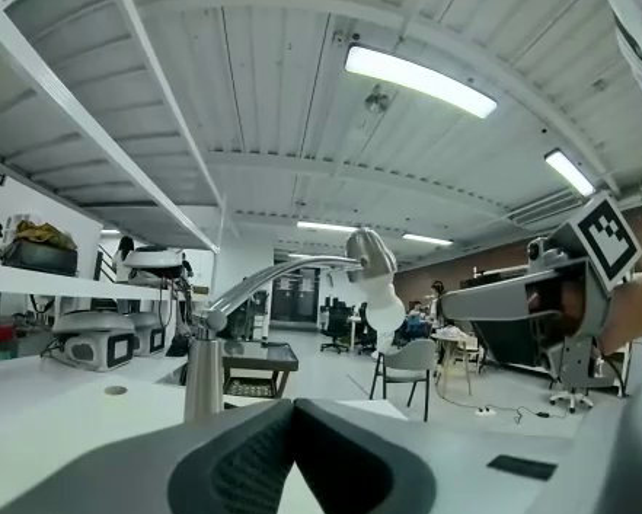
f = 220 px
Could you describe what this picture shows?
The picture shows a wide-angle view from a gripper over a white work surface, with a curved metal fixture in front, shelving on the left, another device on the right, and chairs and tables in the room beyond.

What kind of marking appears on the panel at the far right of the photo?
A black-and-white square-patterned marker

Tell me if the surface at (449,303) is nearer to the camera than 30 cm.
Yes.

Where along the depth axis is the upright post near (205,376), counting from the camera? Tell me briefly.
It's about 11 cm away.

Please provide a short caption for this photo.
A robot gripper's view across a bright indoor workspace.

